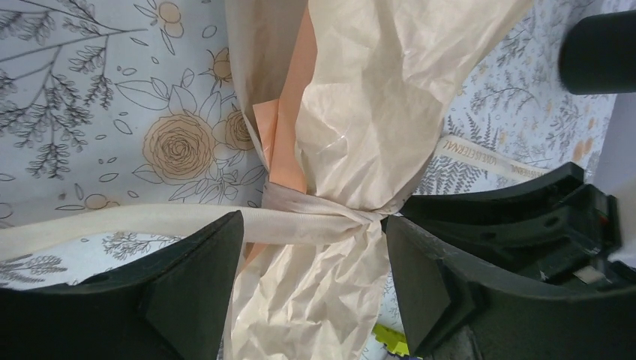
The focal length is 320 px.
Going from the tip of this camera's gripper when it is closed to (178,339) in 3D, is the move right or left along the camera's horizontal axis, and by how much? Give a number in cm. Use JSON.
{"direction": "left", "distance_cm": 3.4}

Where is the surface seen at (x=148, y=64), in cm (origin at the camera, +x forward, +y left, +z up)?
(16.9, 9.0, 6.3)

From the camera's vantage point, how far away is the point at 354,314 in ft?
0.808

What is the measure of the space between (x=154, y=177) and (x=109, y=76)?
0.056 metres

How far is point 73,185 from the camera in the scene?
162mm

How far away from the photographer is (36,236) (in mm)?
158

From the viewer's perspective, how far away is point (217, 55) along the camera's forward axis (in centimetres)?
18.6

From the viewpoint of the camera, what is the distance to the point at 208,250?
4.05 inches

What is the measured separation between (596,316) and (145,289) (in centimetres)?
7.8

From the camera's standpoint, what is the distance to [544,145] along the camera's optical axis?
1.478 feet

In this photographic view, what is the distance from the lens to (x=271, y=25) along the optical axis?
19.2 centimetres

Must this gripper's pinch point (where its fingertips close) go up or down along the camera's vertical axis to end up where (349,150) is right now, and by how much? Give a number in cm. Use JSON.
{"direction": "up", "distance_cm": 3.8}

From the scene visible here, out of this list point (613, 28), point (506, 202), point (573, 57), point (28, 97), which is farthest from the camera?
point (573, 57)

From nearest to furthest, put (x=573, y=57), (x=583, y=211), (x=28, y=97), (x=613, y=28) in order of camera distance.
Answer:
(x=28, y=97) → (x=583, y=211) → (x=613, y=28) → (x=573, y=57)

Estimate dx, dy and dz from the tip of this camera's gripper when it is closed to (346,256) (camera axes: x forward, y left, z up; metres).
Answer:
(0.080, -0.021, -0.033)

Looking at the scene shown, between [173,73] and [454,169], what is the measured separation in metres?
0.283

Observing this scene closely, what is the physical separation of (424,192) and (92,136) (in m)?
0.275

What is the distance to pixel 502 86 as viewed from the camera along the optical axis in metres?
0.359

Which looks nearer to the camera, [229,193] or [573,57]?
[229,193]

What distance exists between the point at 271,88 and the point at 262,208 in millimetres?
75

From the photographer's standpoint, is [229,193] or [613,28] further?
[613,28]

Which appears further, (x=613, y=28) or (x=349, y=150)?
(x=613, y=28)

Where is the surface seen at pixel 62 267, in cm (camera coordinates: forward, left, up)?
(16.7, 13.5, -4.4)

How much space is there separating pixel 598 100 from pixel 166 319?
0.692 m

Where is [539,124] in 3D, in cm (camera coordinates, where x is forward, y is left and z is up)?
(42.8, -29.5, 8.0)

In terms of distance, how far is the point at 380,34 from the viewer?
0.156 metres

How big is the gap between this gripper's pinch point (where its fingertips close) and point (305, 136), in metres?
0.049
